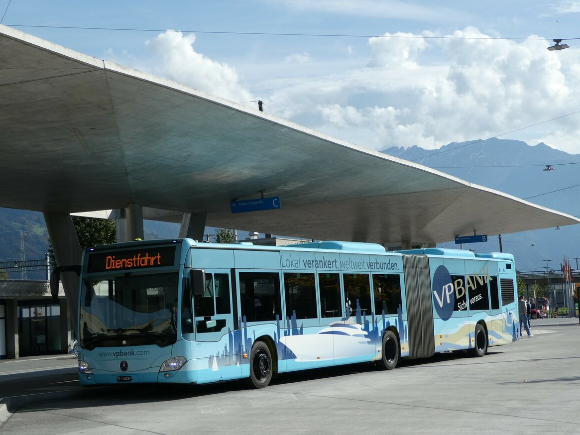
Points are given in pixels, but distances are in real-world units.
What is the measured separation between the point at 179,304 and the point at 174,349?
788 mm

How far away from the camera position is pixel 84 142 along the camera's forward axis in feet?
63.3

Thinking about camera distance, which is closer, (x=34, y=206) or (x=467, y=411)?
(x=467, y=411)

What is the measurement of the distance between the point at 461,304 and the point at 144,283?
36.3ft

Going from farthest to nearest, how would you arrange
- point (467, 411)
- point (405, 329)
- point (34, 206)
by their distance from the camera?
1. point (34, 206)
2. point (405, 329)
3. point (467, 411)

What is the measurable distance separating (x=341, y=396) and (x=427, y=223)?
29718 mm

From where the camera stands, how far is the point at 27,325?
41.7 m

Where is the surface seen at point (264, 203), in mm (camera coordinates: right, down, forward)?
(-941, -498, 28566)

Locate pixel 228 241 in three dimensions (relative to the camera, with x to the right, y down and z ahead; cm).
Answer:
(-450, 178, 5780)

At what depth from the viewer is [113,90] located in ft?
50.7

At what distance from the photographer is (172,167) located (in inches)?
923

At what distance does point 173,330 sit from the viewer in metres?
13.7

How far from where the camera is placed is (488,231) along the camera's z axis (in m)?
50.6

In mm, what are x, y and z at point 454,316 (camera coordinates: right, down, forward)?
(4564, 2759, 21812)

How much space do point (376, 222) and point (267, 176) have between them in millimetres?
16767

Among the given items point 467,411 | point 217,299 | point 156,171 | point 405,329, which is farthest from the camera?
point 156,171

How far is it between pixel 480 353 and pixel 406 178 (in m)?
8.11

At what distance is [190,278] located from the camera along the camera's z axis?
1400cm

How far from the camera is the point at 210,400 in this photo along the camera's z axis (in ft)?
44.7

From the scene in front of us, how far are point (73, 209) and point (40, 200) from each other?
3.15 meters

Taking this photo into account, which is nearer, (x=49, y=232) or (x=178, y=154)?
(x=178, y=154)

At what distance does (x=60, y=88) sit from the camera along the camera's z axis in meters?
14.9

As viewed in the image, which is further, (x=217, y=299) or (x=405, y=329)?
(x=405, y=329)
